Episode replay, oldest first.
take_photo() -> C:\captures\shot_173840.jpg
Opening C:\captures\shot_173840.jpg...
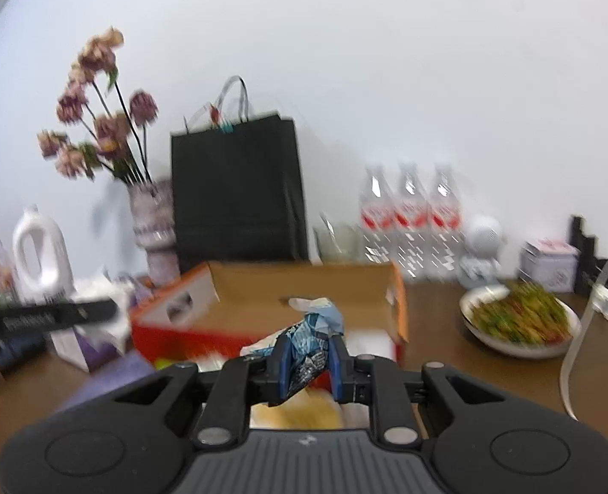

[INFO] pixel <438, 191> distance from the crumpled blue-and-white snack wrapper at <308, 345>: 0.49 m.
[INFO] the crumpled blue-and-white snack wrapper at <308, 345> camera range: 0.12 m.
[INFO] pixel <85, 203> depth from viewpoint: 0.86 m.
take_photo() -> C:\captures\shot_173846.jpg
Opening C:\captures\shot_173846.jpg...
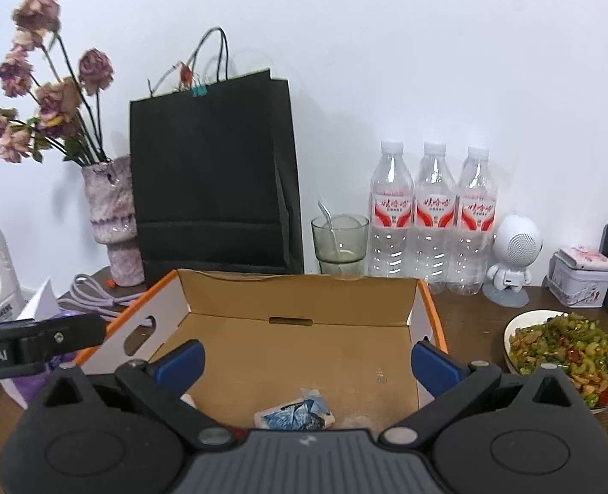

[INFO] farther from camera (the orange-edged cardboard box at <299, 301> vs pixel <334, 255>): Pixel <334, 255>.
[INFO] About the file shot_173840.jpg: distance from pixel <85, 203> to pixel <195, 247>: 0.58 m.
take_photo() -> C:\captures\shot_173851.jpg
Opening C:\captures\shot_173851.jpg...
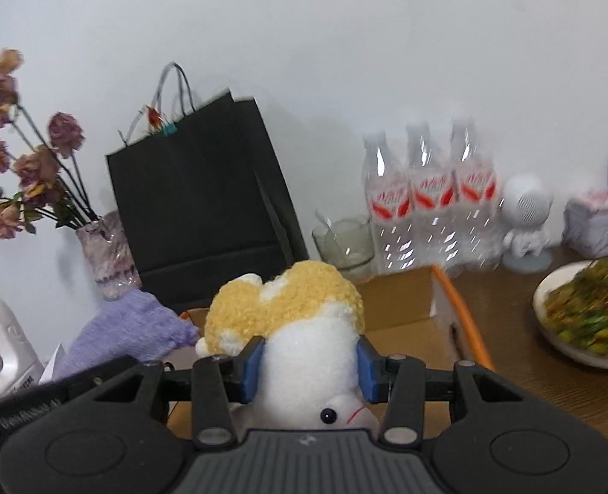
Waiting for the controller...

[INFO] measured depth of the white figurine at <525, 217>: 0.36 m.
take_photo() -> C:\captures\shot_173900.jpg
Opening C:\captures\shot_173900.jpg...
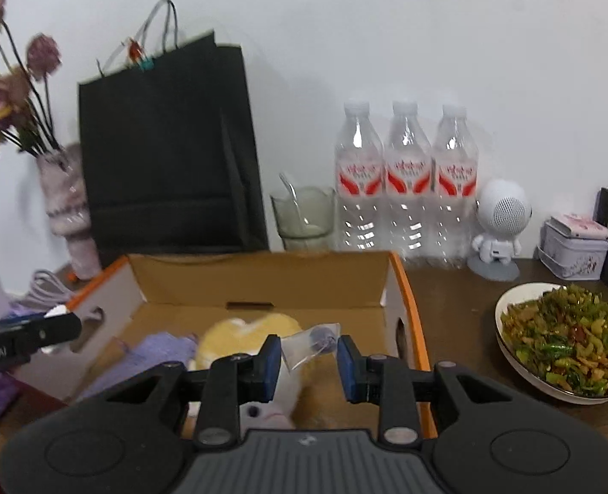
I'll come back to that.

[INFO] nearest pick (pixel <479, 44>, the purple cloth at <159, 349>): The purple cloth at <159, 349>.
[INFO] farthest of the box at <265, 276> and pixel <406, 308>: The box at <265, 276>.
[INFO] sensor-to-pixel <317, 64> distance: 0.39 m.
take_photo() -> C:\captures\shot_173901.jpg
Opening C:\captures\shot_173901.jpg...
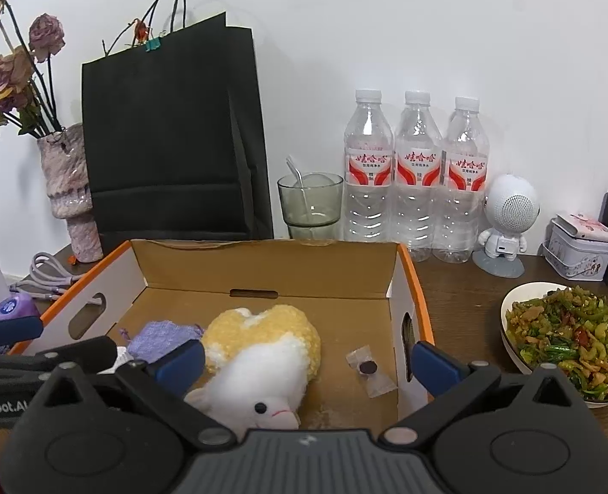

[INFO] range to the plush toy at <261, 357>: 0.19 m.
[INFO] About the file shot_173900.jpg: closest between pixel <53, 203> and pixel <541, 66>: Pixel <541, 66>.
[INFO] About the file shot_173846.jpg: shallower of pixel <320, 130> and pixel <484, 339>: Pixel <484, 339>.
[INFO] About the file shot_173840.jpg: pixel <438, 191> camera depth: 0.53 m.
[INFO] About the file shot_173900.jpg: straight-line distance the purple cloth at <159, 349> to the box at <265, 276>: 0.14 m.
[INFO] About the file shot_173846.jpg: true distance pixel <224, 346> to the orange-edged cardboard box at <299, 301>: 0.11 m.
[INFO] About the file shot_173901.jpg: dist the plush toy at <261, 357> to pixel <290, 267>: 0.16 m.
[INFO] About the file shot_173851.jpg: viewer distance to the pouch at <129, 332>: 0.20 m.
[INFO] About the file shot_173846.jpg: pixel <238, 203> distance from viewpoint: 0.42 m.
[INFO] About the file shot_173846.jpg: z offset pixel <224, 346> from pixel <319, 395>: 0.08 m.
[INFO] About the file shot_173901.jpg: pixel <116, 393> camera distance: 0.07 m.
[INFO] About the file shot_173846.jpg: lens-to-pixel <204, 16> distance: 0.44 m.
